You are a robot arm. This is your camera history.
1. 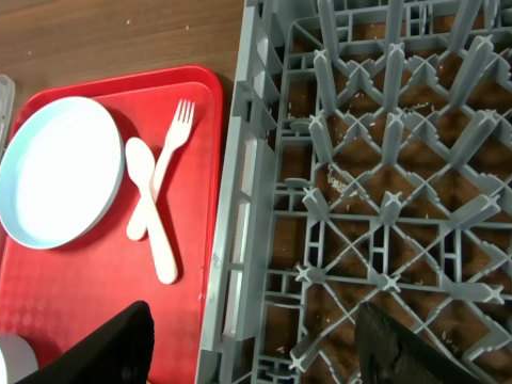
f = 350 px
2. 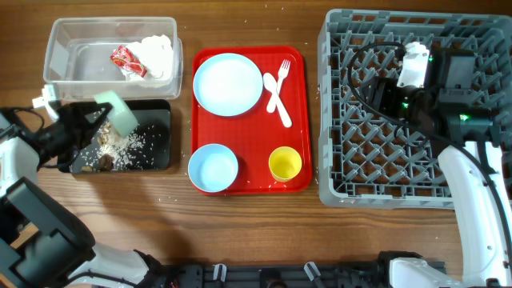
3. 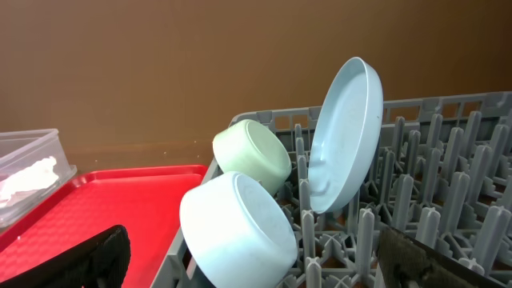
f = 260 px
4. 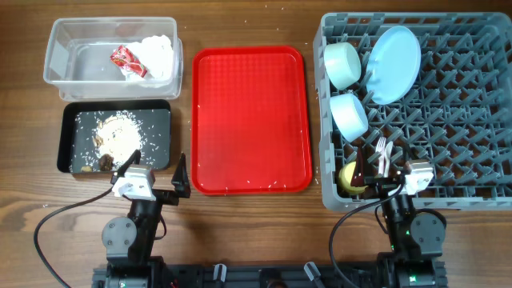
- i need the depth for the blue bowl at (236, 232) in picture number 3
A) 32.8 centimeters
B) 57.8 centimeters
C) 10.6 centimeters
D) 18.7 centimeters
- D
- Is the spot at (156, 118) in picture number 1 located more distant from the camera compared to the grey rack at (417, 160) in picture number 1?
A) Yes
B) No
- A
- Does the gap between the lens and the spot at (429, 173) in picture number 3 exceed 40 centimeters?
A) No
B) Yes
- A
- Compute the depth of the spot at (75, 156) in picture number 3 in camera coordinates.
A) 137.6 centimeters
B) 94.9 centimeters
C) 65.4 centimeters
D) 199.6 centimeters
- C
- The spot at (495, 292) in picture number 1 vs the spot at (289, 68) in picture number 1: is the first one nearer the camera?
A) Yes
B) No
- A
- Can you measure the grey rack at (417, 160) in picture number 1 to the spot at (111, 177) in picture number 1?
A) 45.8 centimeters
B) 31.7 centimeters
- B
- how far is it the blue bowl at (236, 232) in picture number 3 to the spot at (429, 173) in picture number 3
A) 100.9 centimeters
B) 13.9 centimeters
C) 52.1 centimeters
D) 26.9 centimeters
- D
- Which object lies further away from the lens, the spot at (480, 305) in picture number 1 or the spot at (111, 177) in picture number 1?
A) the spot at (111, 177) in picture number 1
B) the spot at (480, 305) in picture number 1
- A
